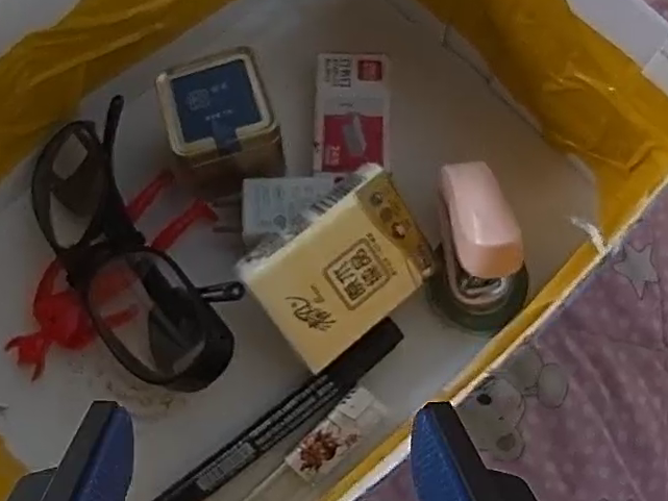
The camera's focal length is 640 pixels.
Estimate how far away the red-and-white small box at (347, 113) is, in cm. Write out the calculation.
Real size ≈ 3.5 cm
Edge pixels: (315, 113), (386, 114)
Size in the image = √((386 − 315)² + (114 − 113)²) = 71 px
Depth = focal length × real size ÷ size in the image = 640 × 3.5 ÷ 71 = 31.5 cm
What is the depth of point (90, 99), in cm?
31.2
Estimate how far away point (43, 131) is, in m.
0.306
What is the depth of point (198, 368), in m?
0.273
